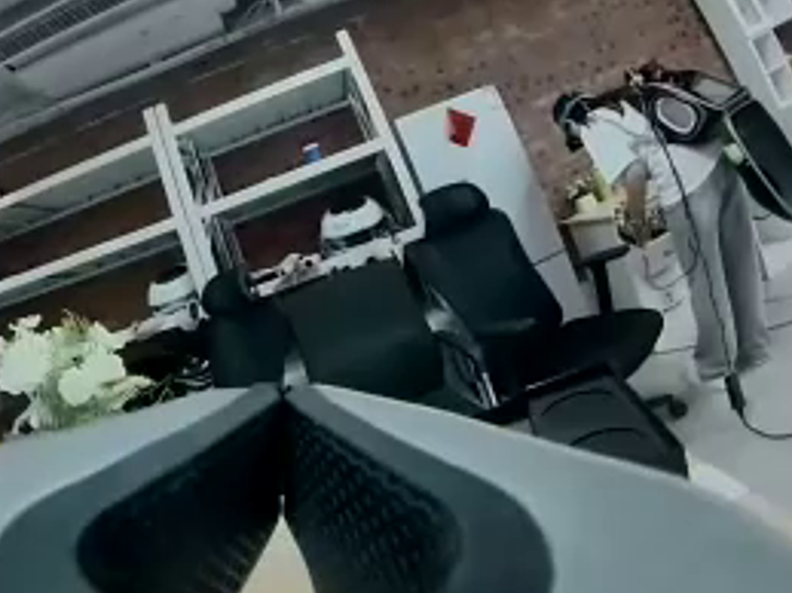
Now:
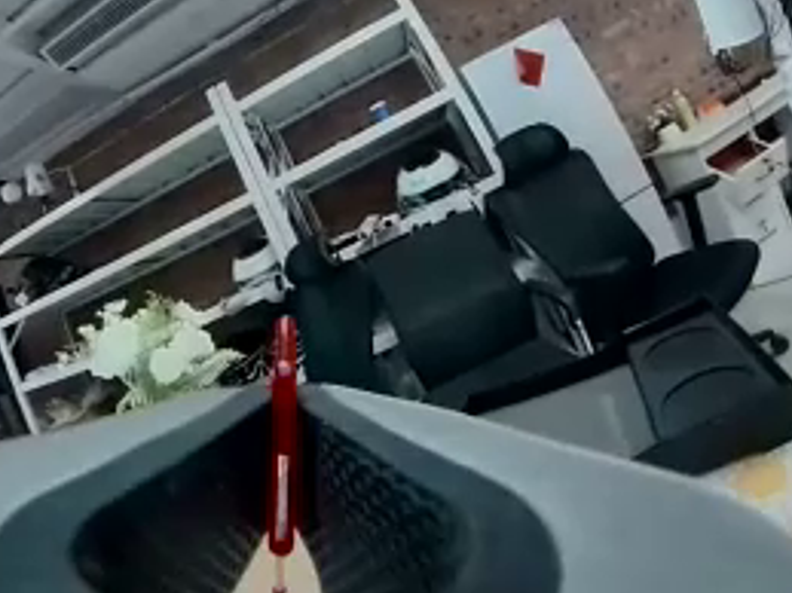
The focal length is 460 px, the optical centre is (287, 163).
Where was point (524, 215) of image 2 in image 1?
[441, 268]
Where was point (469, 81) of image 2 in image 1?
[402, 134]
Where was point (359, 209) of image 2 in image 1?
[280, 246]
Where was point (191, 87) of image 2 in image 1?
[126, 104]
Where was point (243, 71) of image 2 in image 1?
[181, 96]
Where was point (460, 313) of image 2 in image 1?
[370, 357]
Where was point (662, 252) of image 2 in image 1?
[569, 314]
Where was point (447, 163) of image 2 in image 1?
[372, 210]
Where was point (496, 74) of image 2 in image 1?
[428, 131]
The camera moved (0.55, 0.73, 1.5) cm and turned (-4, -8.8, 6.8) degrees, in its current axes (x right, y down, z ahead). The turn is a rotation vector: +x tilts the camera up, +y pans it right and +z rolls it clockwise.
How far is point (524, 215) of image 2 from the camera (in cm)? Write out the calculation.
Match in image 1: (441, 268)
Lens distortion: too large to triangulate
Depth by eye ≈ 158.2 cm
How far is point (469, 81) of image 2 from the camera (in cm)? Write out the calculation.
Match in image 1: (402, 134)
Lens distortion: small
Corrected for the turn = (402, 134) rotated by (4, 8.8, -6.8) degrees = (475, 81)
Parallax in x = 475 − 469 = 6 px, too small to triangulate
Depth by eye ≈ 186.1 cm
